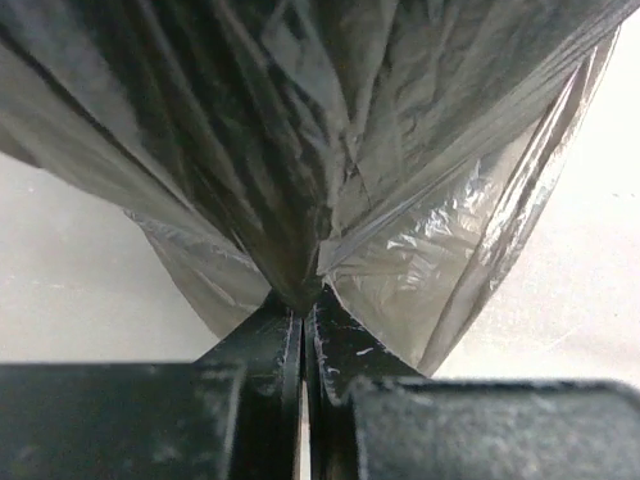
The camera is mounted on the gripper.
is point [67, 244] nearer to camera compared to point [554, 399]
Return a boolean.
false
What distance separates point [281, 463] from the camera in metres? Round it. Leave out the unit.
0.06
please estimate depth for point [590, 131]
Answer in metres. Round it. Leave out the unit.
0.27
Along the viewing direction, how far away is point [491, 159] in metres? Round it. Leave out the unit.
0.26
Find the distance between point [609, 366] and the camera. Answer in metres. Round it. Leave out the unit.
0.26
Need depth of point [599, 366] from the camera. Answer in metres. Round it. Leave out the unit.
0.26
